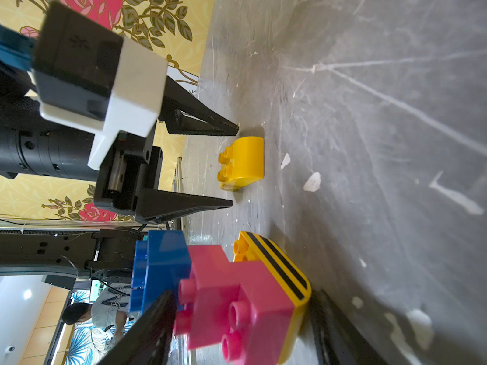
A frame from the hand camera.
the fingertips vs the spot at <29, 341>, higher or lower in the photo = higher
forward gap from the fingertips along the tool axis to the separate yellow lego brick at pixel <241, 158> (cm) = 7.0
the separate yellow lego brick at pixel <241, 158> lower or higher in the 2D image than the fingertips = higher
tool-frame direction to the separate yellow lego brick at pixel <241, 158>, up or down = up
